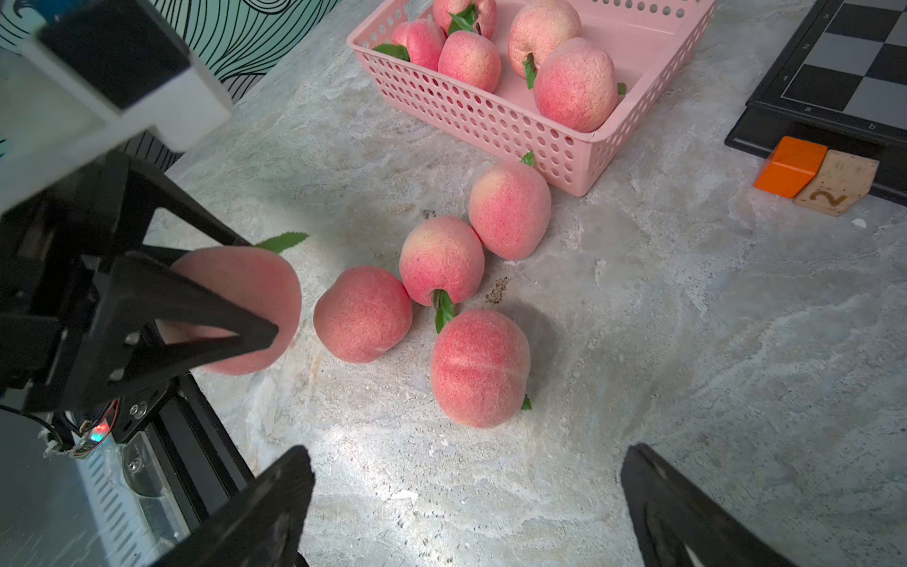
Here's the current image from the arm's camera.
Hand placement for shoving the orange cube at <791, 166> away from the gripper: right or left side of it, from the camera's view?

left

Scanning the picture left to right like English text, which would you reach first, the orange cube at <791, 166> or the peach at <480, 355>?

the peach

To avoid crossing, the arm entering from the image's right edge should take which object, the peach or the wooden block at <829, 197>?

the wooden block

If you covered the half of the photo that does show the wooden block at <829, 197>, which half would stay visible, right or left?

left

